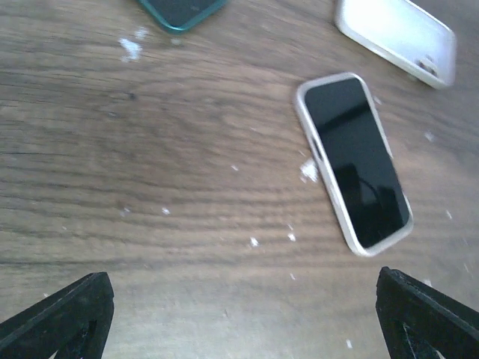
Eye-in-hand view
The direction the white case at (318, 151) must move sideways to be horizontally centred in the image is left.
In order to be centred horizontally, the phone at (334, 105) would have to be shifted to the left.
